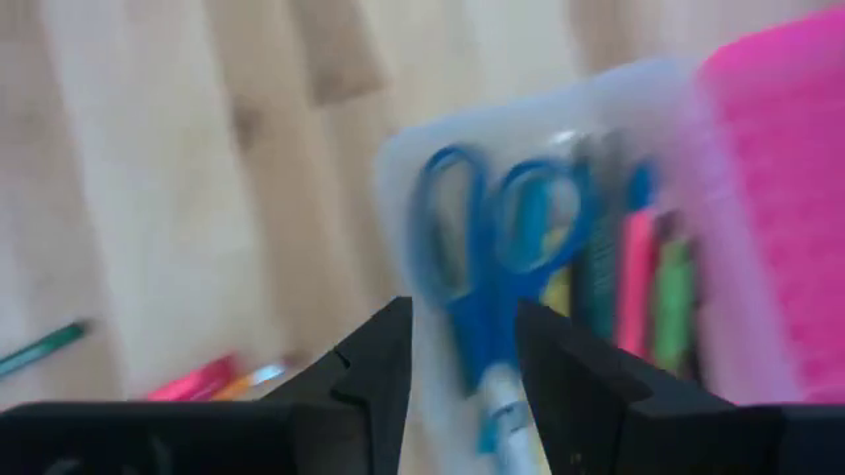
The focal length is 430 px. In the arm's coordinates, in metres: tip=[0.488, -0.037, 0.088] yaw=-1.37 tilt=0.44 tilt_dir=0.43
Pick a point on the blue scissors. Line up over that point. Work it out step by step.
Blue scissors: pixel (508, 272)
Spot straight below the gripper: (465, 296)
Error right in the picture: about 0.018 m
Error up in the picture: about 0.010 m
Picture right, in the arm's axes = (cos(yaw), sin(yaw)) = (cos(-1.37), sin(-1.37)) = (0.199, -0.980)
Picture up, in the arm's axes = (-sin(yaw), cos(yaw)) = (0.980, 0.199)
Move = error right * picture right + error up * picture up = 0.018 * (0.199, -0.980) + 0.010 * (0.980, 0.199) = (0.013, -0.016) m
Target = tip + move = (0.488, -0.037) + (0.013, -0.016) = (0.501, -0.053) m
Distance to move = sqrt(0.013^2 + (-0.016)^2) = 0.021 m
Lined up to begin with (within 0.02 m)? 0.021 >= 0.02, so no
